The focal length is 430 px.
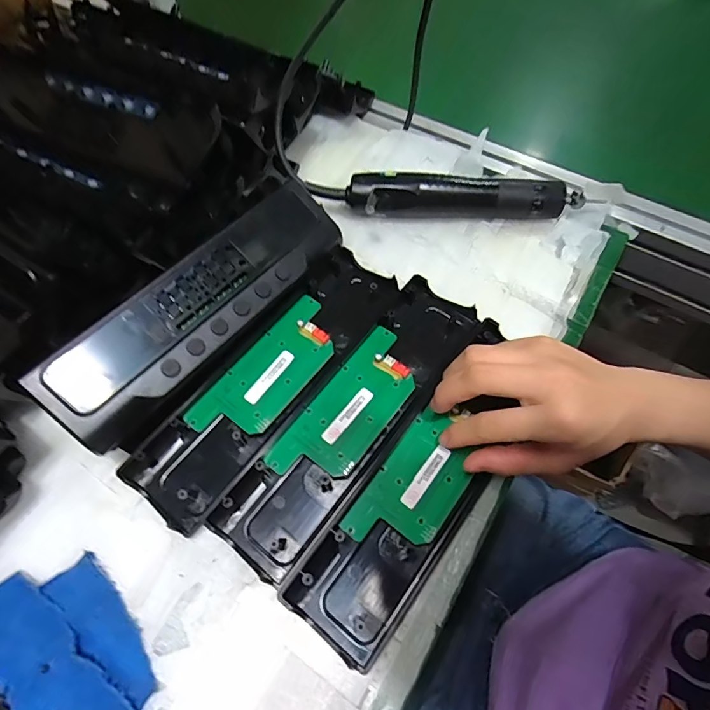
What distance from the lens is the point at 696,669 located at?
8.91 inches

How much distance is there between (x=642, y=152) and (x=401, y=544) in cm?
77.2

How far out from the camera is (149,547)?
289 millimetres

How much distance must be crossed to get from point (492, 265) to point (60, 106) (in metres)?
0.39

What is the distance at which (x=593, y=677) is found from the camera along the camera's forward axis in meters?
0.32

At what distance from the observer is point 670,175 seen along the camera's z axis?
0.72 m

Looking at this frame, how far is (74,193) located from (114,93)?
10.3 cm

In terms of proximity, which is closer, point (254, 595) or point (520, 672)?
point (254, 595)

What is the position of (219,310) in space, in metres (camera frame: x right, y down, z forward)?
(-0.099, -0.032, 0.315)

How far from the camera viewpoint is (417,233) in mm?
404

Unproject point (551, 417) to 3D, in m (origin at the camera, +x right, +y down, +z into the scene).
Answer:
(0.111, 0.035, 0.244)

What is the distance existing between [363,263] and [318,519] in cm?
21.8

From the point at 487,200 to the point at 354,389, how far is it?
0.22 metres

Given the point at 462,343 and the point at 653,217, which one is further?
the point at 653,217

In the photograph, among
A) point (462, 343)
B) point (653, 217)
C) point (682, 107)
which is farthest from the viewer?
point (682, 107)

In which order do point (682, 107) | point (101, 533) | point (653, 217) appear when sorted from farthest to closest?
point (682, 107) → point (653, 217) → point (101, 533)

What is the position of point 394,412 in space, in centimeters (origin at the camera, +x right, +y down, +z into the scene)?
(2.9, 4.3, 31.9)

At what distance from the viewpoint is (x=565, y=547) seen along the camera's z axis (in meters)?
0.42

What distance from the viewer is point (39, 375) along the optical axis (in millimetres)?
265

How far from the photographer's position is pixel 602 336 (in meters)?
1.03

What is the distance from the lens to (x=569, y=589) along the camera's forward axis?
386 mm

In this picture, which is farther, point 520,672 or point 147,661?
point 520,672

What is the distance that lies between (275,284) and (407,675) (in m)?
0.28
